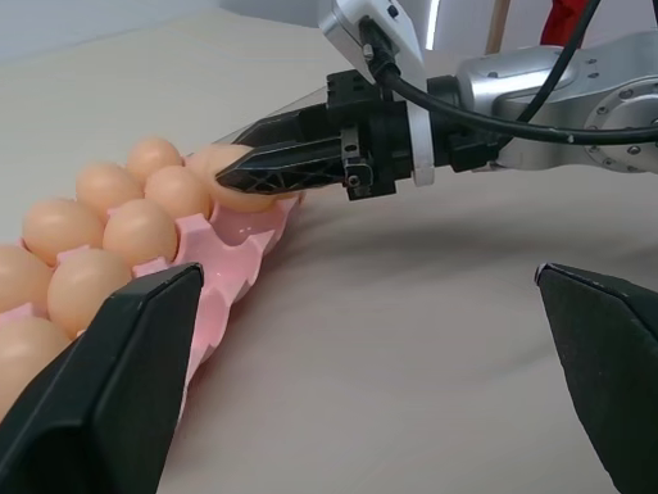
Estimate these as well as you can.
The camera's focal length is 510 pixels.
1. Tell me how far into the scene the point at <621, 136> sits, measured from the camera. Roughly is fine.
22 centimetres
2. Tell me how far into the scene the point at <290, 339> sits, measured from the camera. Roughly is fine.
27 centimetres
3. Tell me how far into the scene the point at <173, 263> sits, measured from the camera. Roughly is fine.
27 centimetres
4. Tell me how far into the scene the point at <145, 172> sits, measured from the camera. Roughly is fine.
34 centimetres
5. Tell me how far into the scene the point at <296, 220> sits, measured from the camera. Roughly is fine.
36 centimetres
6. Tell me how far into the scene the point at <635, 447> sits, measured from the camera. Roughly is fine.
7 centimetres
